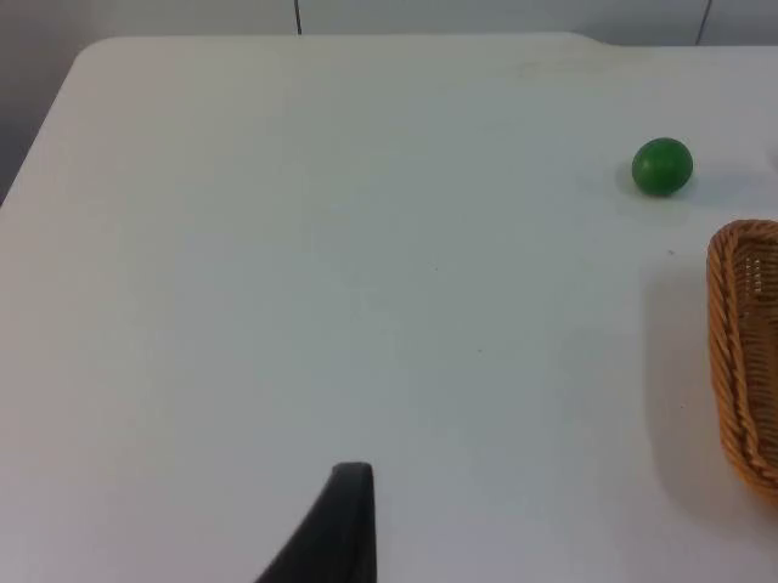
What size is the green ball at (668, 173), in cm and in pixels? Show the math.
Real size ≈ 4.6 cm
Edge pixels: (641, 146), (683, 188)
Apparent size = sqrt((683 - 641)^2 + (188 - 146)^2) = 59 px
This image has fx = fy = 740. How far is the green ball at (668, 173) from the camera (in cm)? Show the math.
Distance = focal length * real size / apparent size = 740 * 4.6 / 59 = 57.7 cm
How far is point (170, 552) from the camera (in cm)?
40.7
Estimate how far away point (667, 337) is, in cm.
50.7
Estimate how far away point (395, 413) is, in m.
0.47
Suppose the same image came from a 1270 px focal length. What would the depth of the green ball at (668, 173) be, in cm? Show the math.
Distance = focal length * real size / apparent size = 1270 * 4.6 / 59 = 99.0 cm
